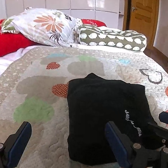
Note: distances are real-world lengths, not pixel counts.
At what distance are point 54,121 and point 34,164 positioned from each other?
0.097m

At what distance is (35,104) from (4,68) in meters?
0.262

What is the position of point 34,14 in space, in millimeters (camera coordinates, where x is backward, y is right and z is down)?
(-540, -275, -426)

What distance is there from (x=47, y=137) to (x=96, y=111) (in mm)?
102

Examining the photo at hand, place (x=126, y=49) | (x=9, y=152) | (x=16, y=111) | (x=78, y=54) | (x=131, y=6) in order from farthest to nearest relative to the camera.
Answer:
(x=131, y=6) → (x=126, y=49) → (x=78, y=54) → (x=16, y=111) → (x=9, y=152)

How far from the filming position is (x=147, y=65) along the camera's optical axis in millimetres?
467

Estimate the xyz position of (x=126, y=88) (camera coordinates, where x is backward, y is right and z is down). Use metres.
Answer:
(-0.244, 0.095, 0.008)

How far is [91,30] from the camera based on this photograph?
55.9 centimetres

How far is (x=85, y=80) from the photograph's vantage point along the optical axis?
271 mm

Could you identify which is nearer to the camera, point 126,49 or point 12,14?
point 126,49

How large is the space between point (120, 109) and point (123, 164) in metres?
0.141

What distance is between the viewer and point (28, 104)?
247 millimetres

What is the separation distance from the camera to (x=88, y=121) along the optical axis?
15.9 centimetres

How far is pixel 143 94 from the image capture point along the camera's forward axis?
240mm

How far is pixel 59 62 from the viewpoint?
0.399 metres

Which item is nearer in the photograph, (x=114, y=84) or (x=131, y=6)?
(x=114, y=84)

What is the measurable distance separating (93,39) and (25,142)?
57.6cm

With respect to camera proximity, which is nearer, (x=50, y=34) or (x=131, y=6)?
(x=50, y=34)

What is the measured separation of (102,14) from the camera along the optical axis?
1751 mm

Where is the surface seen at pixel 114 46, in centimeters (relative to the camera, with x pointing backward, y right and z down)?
(-59.3, 17.2, -20.7)

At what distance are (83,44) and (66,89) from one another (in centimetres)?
37.9

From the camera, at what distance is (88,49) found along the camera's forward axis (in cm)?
56.5

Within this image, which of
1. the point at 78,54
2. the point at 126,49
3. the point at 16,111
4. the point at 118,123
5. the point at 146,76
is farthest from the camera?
the point at 126,49
